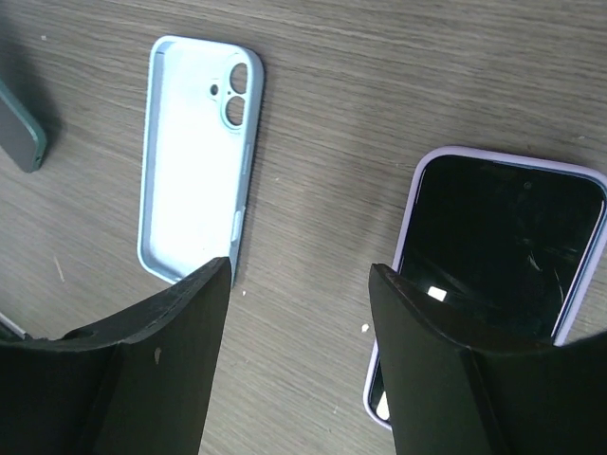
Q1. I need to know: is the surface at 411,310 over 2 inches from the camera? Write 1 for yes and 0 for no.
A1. 1

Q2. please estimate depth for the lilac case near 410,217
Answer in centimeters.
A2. 16.9 centimeters

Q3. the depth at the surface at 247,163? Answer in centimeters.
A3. 20.9 centimeters

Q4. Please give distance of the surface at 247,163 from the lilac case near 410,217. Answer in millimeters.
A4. 95 millimeters

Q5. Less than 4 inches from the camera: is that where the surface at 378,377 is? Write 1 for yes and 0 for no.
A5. 0

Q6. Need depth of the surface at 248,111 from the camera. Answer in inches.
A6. 7.7 inches

